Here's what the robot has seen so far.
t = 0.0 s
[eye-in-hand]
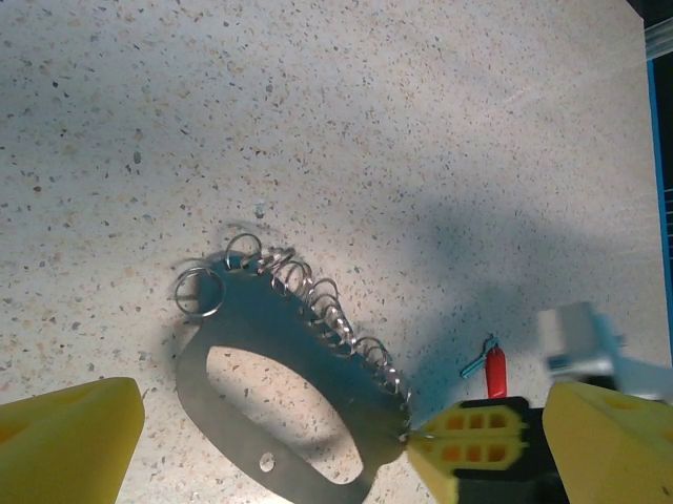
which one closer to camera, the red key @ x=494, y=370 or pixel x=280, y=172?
Pixel x=280, y=172.
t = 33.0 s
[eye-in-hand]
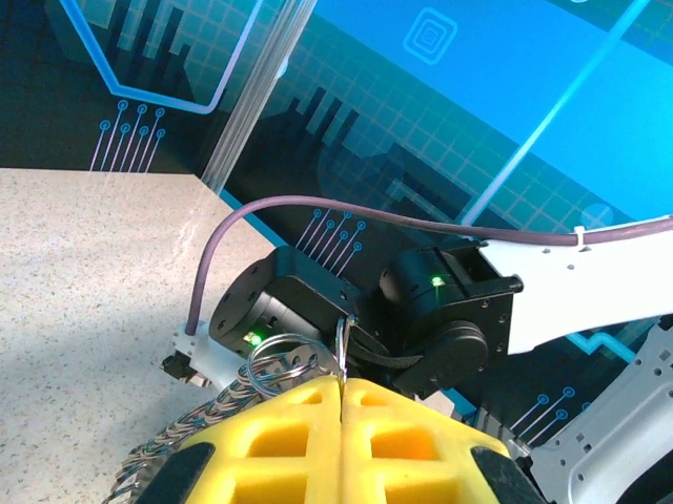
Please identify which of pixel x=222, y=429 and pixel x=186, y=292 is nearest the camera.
Pixel x=222, y=429.
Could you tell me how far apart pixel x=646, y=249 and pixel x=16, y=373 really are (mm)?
Approx. 498mm.
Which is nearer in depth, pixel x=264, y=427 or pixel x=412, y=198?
Pixel x=264, y=427.
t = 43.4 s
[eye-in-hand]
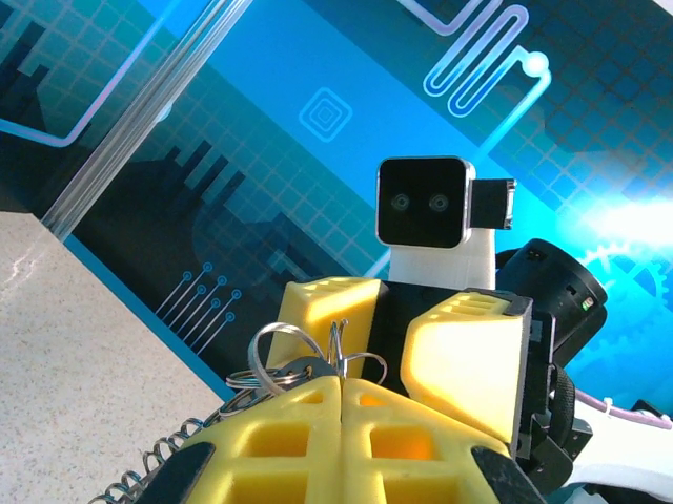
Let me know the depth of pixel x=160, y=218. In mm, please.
Approx. 758mm.
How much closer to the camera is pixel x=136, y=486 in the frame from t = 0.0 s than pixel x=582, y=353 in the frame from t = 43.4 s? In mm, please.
490mm.
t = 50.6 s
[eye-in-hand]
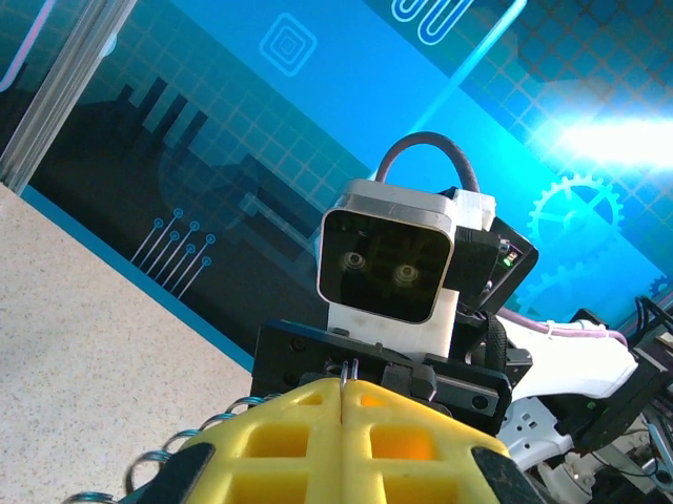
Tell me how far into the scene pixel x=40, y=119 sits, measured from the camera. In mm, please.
Approx. 683mm.
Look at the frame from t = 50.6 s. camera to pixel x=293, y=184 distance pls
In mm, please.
Approx. 708mm.
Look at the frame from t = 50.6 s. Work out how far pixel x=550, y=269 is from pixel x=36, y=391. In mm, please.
Approx. 760mm.
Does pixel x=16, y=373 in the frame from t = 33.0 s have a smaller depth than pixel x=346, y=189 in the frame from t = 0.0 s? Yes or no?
No.
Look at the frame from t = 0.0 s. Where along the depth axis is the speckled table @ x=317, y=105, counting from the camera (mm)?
Approx. 250mm.
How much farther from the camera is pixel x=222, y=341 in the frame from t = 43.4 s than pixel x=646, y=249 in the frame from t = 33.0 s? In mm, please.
497mm.
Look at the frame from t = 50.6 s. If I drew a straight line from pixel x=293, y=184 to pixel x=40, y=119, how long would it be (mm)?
Approx. 440mm.
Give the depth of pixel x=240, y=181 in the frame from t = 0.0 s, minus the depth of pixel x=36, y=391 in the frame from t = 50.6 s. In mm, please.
-226mm.
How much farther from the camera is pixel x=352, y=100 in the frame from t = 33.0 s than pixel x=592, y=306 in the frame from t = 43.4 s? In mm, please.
541mm.
